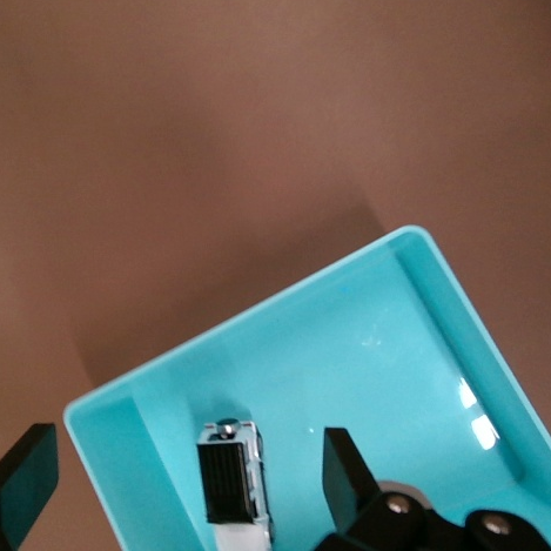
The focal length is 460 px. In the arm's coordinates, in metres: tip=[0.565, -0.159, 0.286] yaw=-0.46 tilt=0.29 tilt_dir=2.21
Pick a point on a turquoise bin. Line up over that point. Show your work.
Turquoise bin: pixel (456, 304)
Where the gripper would land: (287, 335)
Error right in the picture ≈ 0.128 m
Error up in the picture ≈ 0.036 m
Picture right, in the arm's axes = (cos(yaw), sin(yaw)) = (cos(-0.46), sin(-0.46)) = (0.896, -0.444)
Picture up, in the arm's axes = (-sin(yaw), cos(yaw)) = (0.444, 0.896)
Move = error right · picture right + error up · picture up = 0.128 · (0.896, -0.444) + 0.036 · (0.444, 0.896) = (0.131, -0.025) m
Target = tip + move = (0.565, -0.159) + (0.131, -0.025) = (0.696, -0.184) m
Length of the move = √(0.131² + (-0.025)²) = 0.133 m
Lined up to begin with (within 0.02 m)? 0.133 ≥ 0.02, so no
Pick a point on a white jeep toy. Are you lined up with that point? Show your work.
White jeep toy: pixel (235, 475)
Where the gripper would land: (287, 335)
Error right in the picture ≈ -0.037 m
Error up in the picture ≈ -0.110 m
Picture right, in the arm's axes = (cos(yaw), sin(yaw)) = (cos(-0.46), sin(-0.46)) = (0.896, -0.444)
Picture up, in the arm's axes = (-sin(yaw), cos(yaw)) = (0.444, 0.896)
Move = error right · picture right + error up · picture up = -0.037 · (0.896, -0.444) + (-0.110) · (0.444, 0.896) = (-0.082, -0.082) m
Target = tip + move = (0.565, -0.159) + (-0.082, -0.082) = (0.483, -0.241) m
Length of the move = √((-0.082)² + (-0.082)²) = 0.116 m
Lined up (within 0.02 m)? 0.116 ≥ 0.02, so no
